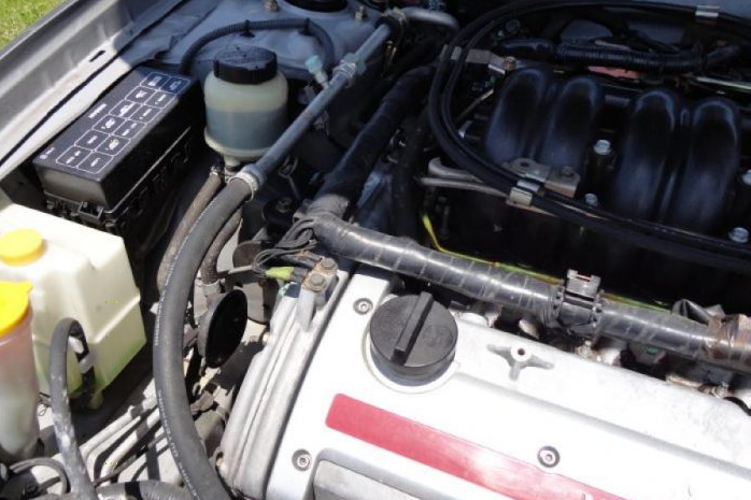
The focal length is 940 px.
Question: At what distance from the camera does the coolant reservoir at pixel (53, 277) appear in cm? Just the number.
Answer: 67.7

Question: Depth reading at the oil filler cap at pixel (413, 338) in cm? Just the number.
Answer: 61.2

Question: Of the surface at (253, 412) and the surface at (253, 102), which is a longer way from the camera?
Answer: surface at (253, 102)

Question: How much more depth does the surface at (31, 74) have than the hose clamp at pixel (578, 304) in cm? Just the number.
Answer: 17.1

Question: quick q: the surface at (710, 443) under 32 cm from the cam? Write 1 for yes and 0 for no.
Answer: 0

